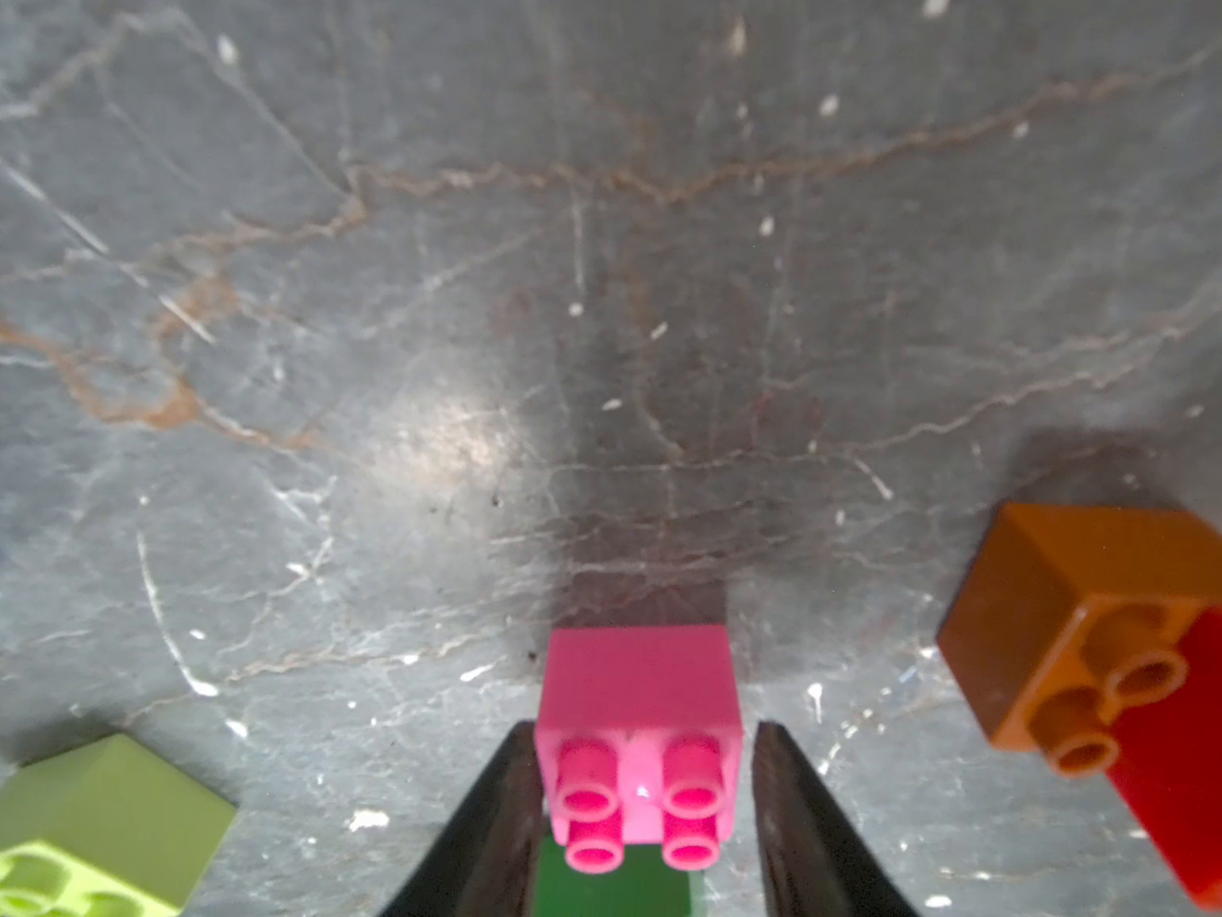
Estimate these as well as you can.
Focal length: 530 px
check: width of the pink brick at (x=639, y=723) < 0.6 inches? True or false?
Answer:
False.
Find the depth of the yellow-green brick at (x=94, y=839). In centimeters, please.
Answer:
10.0 centimeters.
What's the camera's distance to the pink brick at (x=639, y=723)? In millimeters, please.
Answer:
81 millimeters.
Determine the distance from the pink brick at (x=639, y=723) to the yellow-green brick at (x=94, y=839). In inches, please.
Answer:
4.3 inches.
